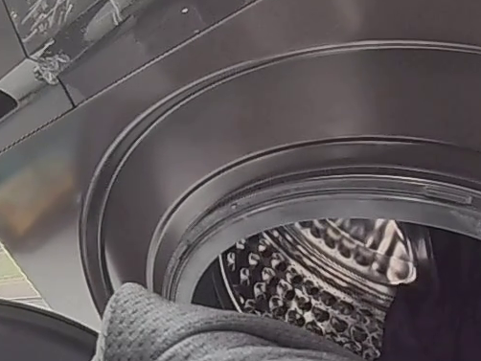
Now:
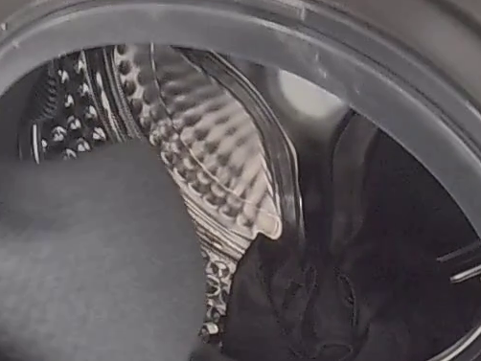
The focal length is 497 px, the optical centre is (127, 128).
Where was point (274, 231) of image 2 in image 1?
[409, 276]
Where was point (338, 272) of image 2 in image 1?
[475, 310]
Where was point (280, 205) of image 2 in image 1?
[413, 257]
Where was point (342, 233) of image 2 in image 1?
[470, 274]
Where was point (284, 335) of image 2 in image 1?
out of view
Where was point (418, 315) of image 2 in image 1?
out of view
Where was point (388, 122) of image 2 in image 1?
out of view
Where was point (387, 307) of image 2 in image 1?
out of view
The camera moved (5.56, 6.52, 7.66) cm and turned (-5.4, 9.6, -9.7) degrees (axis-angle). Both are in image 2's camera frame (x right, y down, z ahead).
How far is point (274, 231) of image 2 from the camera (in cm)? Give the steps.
Match in image 1: (409, 276)
Lens distortion: too large to triangulate
Depth by eye ~ 52.2 cm
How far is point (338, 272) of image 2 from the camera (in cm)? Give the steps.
Match in image 1: (475, 310)
Lens distortion: too large to triangulate
Depth by eye ~ 43.8 cm
